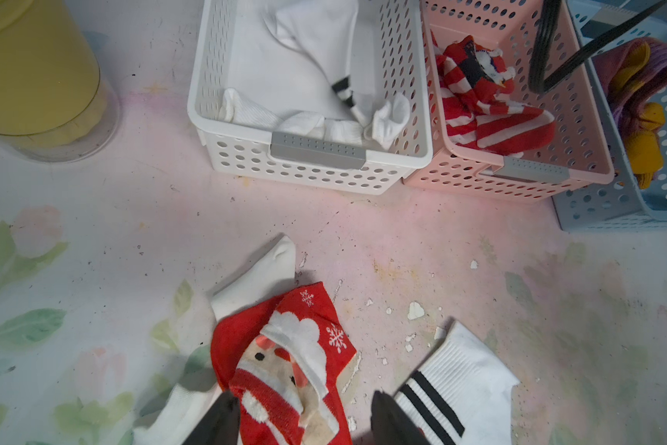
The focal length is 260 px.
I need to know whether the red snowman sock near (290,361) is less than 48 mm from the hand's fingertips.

no

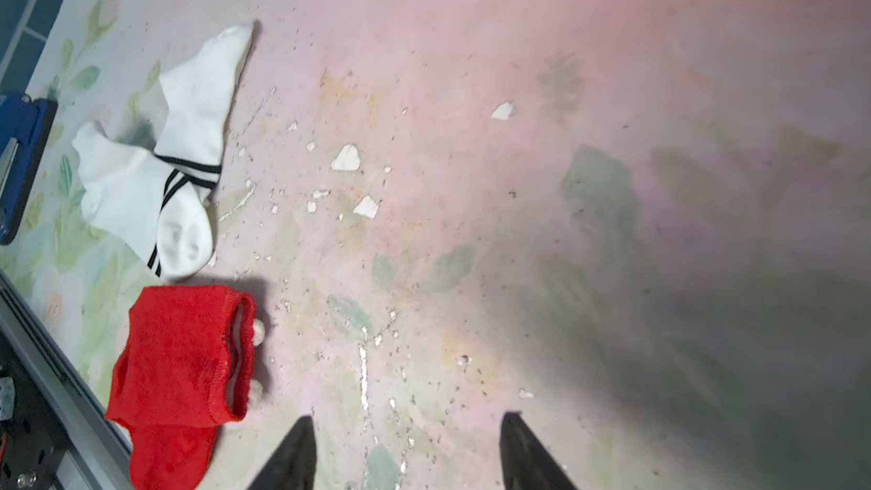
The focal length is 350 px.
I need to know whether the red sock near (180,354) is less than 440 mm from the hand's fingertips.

yes

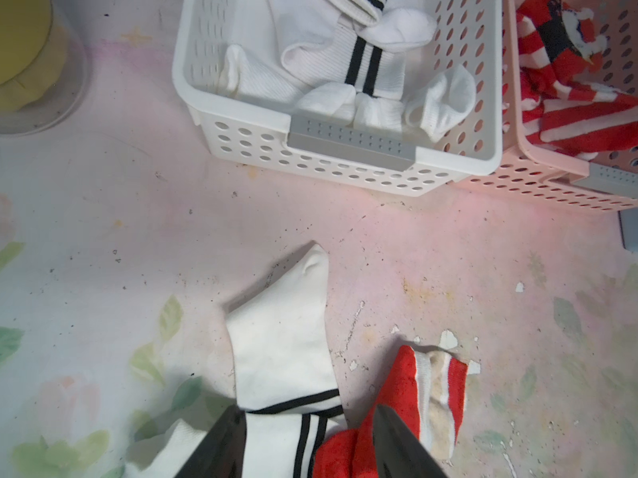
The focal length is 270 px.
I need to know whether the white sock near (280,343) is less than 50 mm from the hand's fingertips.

no

